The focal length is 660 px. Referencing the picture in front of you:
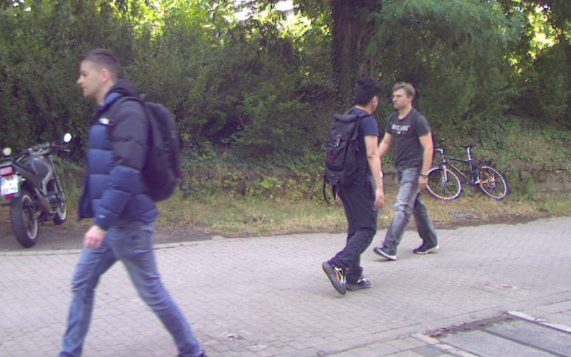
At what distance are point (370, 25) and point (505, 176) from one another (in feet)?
12.2

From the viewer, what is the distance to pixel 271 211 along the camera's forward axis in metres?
9.25

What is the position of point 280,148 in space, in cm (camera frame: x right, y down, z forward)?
(-12, -48, 1118)

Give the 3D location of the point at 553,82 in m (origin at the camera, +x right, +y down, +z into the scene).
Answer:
(5.28, -1.89, 14.20)

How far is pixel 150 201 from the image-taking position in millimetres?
3502

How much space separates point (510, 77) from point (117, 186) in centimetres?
1266

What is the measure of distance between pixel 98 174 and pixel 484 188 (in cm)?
985

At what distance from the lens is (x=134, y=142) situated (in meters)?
3.40

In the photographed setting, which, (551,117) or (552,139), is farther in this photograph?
(551,117)

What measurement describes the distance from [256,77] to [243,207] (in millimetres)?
2506

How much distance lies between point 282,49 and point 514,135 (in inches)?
198

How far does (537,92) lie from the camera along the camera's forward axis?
14730 millimetres

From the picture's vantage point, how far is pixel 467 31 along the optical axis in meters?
10.5

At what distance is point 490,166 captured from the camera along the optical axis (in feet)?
40.5

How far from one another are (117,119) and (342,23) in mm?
9377

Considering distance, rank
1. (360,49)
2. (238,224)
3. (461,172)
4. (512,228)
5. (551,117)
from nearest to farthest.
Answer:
(238,224) < (512,228) < (360,49) < (461,172) < (551,117)

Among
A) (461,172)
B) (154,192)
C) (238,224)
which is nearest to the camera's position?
(154,192)

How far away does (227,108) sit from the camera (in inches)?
432

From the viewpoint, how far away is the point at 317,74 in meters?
15.0

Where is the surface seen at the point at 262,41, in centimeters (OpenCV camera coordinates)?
(-41, -227, 1139)

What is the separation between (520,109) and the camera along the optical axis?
1516 cm

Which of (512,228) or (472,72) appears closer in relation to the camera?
(512,228)

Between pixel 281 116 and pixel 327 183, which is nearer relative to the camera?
pixel 327 183
